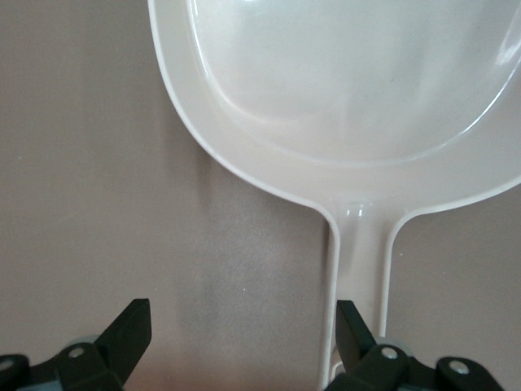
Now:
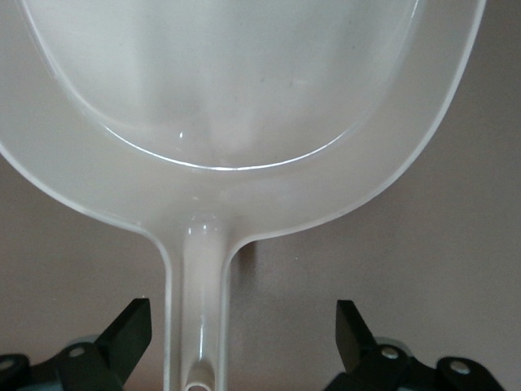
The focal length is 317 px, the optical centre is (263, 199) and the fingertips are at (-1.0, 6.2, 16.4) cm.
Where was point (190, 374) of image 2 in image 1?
[332, 357]
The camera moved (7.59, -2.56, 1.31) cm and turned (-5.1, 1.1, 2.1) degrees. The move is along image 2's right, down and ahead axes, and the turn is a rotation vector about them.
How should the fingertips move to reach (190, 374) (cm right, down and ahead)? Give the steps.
Same point in image 1: (332, 357)
Lens distortion: small
Corrected for the turn = (332, 357) rotated by (5.1, -1.1, -2.1) degrees = (328, 320)
Disparity in x = 328 - 190 = 138 px
Pixels from centre = 328 - 263 = 65 px
Depth = (focal length * move right - pixels from centre * move ahead) / disparity = (317 * 7.59 - 65 * 1.31) / 138 = (2406.03 - 85.15) / 138 = 2320.88 / 138 = 16.8 cm
Right of the camera = (x - centre x) * depth / focal length = (190 - 263) * 16.8 / 317 = -3.9 cm
Down from the camera = (y - centre y) * depth / focal length = (374 - 199) * 16.8 / 317 = 9.3 cm
Offset = (right, down, depth) - fingertips = (-3.9, 9.3, 16.8) - (-1.0, 6.2, 16.4) = (-2.9, 3.1, 0.4) cm
Would the fingertips close on that exact spot? no
